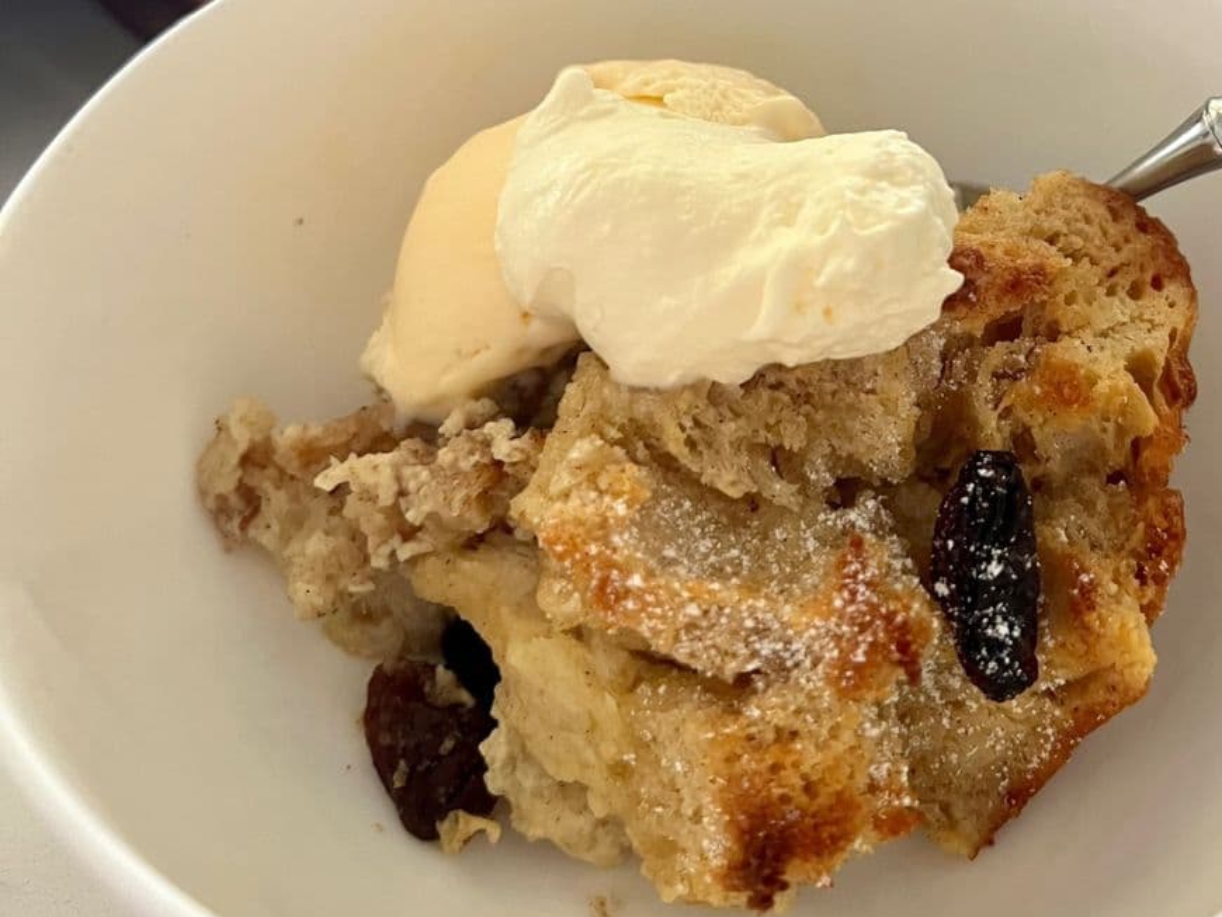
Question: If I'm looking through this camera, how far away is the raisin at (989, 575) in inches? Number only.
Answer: 7.3

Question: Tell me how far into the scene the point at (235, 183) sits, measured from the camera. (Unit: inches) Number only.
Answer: 8.7

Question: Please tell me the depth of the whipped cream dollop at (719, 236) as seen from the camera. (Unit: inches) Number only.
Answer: 7.5

